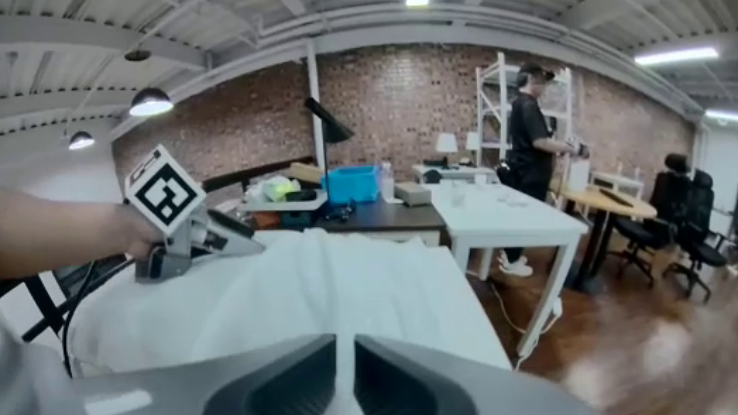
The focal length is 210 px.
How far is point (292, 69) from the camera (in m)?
2.500
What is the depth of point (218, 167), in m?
3.258
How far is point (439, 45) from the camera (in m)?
2.046
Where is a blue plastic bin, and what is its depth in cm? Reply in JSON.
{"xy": [349, 184], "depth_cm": 109.1}
